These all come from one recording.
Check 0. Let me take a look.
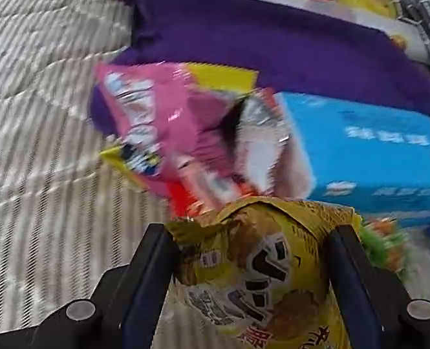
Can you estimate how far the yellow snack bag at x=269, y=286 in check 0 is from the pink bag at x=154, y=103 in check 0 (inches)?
Looks like 5.8 inches.
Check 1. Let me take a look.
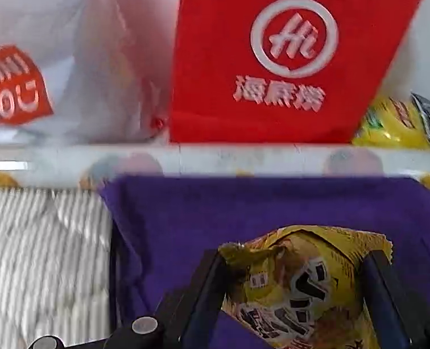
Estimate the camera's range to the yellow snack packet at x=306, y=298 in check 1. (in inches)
That's 4.1 inches.
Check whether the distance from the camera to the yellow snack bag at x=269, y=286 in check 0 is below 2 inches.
no
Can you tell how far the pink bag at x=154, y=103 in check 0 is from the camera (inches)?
8.8 inches or so.
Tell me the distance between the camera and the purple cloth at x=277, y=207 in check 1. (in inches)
Approximately 13.6 inches.
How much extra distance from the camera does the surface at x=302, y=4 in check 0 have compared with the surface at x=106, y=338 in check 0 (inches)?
It's 15.0 inches farther away.
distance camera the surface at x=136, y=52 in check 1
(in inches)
Its depth is about 14.4 inches.
